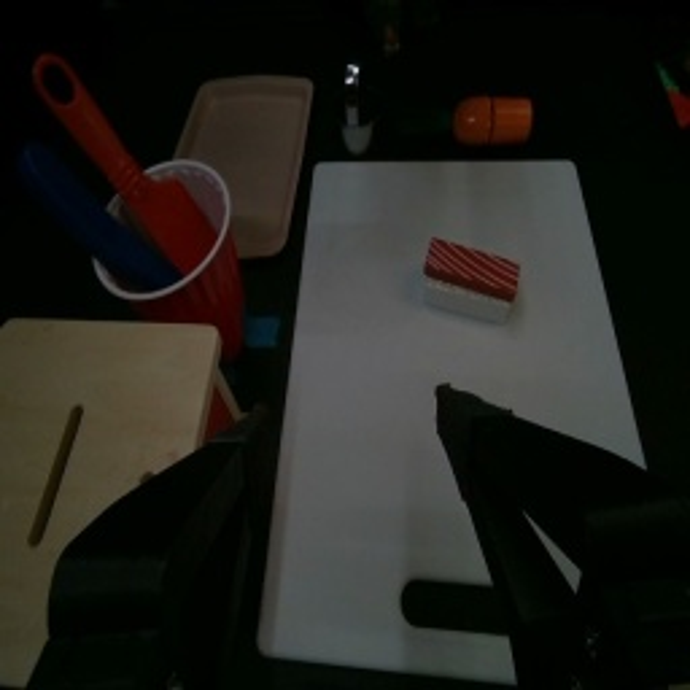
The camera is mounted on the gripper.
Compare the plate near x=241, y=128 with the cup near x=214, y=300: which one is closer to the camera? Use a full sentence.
Comparing how far the plate near x=241, y=128 and the cup near x=214, y=300 are from the camera, the nearer is the cup.
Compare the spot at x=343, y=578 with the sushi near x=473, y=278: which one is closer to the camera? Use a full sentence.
Comparing how far the spot at x=343, y=578 and the sushi near x=473, y=278 are from the camera, the nearer is the spot at x=343, y=578.
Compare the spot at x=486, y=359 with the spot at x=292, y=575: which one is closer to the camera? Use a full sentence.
Comparing how far the spot at x=486, y=359 and the spot at x=292, y=575 are from the camera, the nearer is the spot at x=292, y=575.
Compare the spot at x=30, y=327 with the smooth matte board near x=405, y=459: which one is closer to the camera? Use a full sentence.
Comparing how far the spot at x=30, y=327 and the smooth matte board near x=405, y=459 are from the camera, the nearer is the spot at x=30, y=327.
